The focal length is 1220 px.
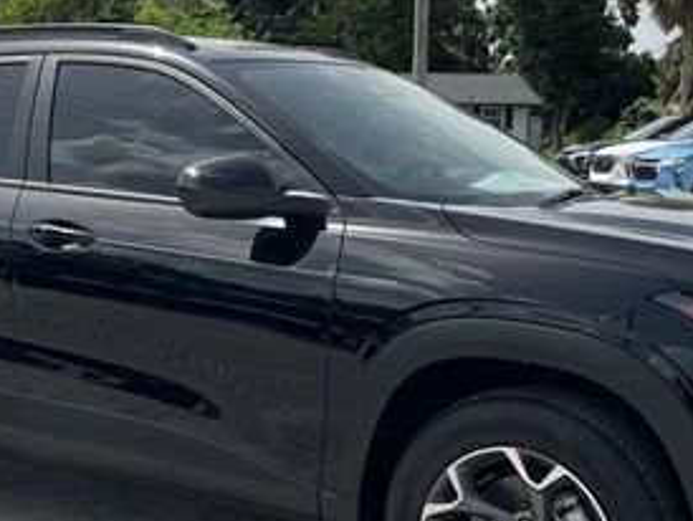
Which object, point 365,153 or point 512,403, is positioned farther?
point 365,153

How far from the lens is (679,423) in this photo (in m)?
2.91

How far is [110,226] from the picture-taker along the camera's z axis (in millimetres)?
3757

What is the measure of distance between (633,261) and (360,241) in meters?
0.75

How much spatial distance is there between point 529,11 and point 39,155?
5810 cm

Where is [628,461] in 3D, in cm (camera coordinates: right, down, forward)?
(69, 49, 296)

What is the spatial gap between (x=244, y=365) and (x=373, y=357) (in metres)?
0.42

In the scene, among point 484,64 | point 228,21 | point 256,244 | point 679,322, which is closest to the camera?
point 679,322

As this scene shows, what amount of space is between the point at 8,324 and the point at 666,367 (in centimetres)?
213

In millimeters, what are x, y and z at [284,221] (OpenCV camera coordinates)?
(-176, -110, 3459)

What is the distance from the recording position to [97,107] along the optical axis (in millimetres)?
3993

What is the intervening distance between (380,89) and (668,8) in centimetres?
3842

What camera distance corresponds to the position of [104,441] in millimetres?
3780

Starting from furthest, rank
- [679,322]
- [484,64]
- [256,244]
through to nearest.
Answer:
[484,64] > [256,244] > [679,322]

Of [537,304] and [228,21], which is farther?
[228,21]

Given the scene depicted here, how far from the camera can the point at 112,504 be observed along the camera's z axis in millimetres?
4671

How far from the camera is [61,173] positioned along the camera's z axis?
13.0ft

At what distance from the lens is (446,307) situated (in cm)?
320

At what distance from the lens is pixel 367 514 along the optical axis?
11.5 ft

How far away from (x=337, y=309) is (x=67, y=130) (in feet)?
4.09

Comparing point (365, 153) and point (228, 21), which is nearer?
point (365, 153)

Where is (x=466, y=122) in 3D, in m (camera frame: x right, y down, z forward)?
(0.44, -0.50, 4.45)

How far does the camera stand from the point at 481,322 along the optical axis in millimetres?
3134
